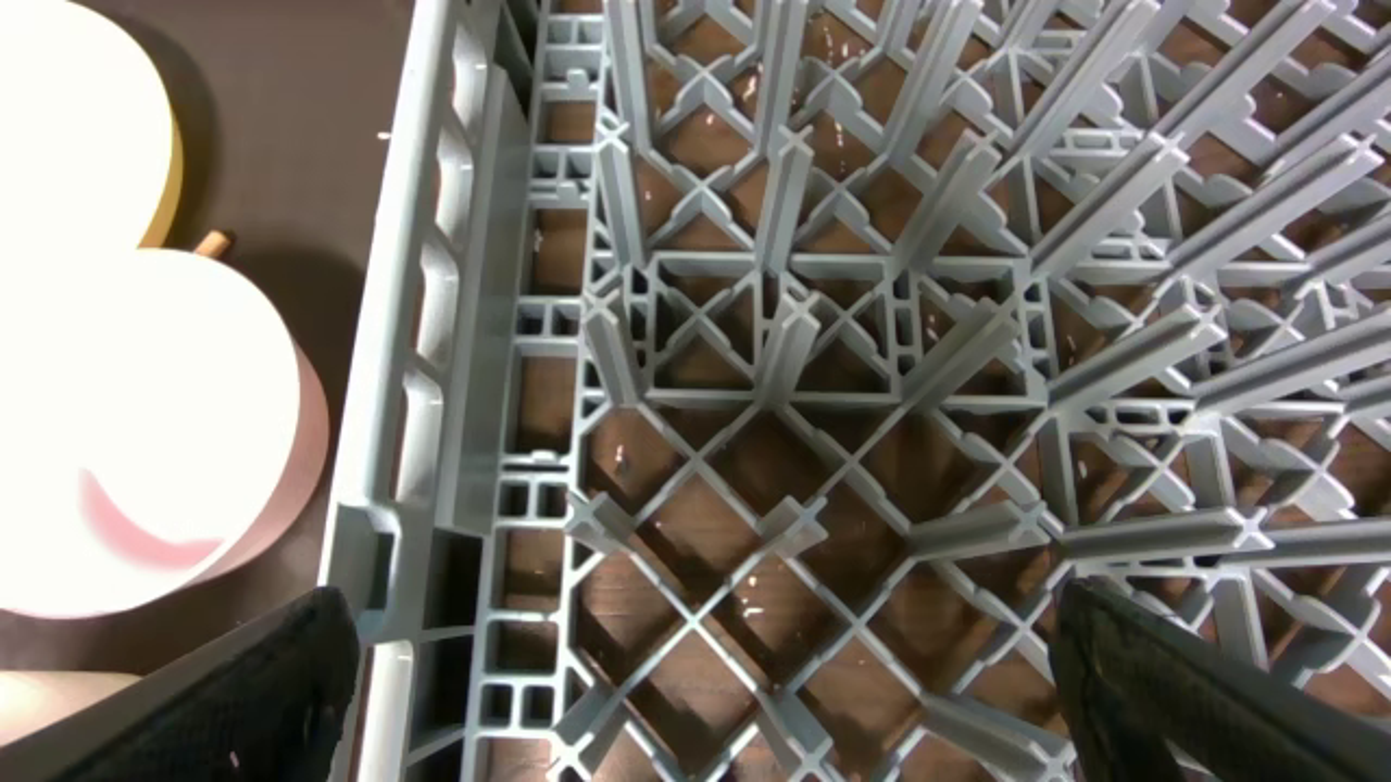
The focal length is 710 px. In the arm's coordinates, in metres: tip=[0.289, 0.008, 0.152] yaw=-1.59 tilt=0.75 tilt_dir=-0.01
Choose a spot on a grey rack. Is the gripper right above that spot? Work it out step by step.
Grey rack: at (718, 435)
Going straight down, the gripper lands at: (695, 633)
Gap right in the picture: about 0.008 m
Gap up in the picture: about 0.067 m
Picture right, in the arm's axes = (cos(yaw), sin(yaw)) = (cos(-1.59), sin(-1.59)) = (-0.019, -1.000)
Picture up, in the arm's axes = (-sin(yaw), cos(yaw)) = (1.000, -0.019)
Move = gap right * picture right + gap up * picture up = 0.008 * (-0.019, -1.000) + 0.067 * (1.000, -0.019) = (0.067, -0.009) m
Target = tip + move = (0.289, 0.008) + (0.067, -0.009) = (0.356, -0.001) m
Length of the move = sqrt(0.067^2 + (-0.009)^2) = 0.068 m
Lined up (within 0.02 m)? 0.068 >= 0.02, so no
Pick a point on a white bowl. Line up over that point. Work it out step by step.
White bowl: at (131, 435)
Going straight down, the gripper lands at: (695, 633)
Gap right in the picture: about -0.215 m
Gap up in the picture: about 0.069 m
Picture right, in the arm's axes = (cos(yaw), sin(yaw)) = (cos(-1.59), sin(-1.59)) = (-0.019, -1.000)
Picture up, in the arm's axes = (-sin(yaw), cos(yaw)) = (1.000, -0.019)
Move = gap right * picture right + gap up * picture up = -0.215 * (-0.019, -1.000) + 0.069 * (1.000, -0.019) = (0.073, 0.214) m
Target = tip + move = (0.289, 0.008) + (0.073, 0.214) = (0.362, 0.222) m
Length of the move = sqrt(0.073^2 + 0.214^2) = 0.226 m
Lined up before moving (within 0.02 m)? 0.226 >= 0.02, so no
